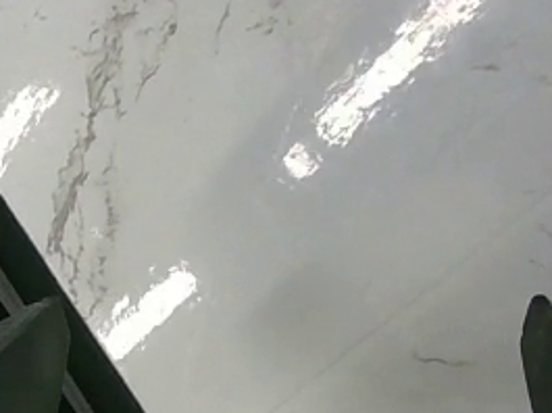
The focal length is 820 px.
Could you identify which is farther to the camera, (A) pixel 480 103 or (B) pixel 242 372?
(B) pixel 242 372

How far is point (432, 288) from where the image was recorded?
0.556 feet

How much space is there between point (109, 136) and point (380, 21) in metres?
0.078

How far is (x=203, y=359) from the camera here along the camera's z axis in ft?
0.666

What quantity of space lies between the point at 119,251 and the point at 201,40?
5.9 cm

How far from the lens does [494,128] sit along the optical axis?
0.158 m

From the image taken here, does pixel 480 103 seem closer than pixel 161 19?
Yes

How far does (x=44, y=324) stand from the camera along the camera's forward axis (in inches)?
5.56

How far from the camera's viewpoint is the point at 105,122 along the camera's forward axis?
0.684ft

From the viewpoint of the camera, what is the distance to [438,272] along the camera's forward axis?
0.168 metres

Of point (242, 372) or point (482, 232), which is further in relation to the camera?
point (242, 372)

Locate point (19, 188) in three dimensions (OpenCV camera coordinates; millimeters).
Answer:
(-71, -5, 227)

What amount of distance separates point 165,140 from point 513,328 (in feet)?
0.304

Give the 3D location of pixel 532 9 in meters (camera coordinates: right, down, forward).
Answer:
(0.048, -0.037, 0.151)

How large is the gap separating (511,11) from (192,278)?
0.320ft

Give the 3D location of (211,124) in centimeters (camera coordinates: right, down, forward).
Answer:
(-1.5, -1.9, 19.2)

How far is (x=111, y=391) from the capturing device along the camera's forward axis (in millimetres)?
223

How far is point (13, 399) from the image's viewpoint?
0.412ft

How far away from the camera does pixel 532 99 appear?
0.504 feet

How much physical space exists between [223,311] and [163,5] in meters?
0.074
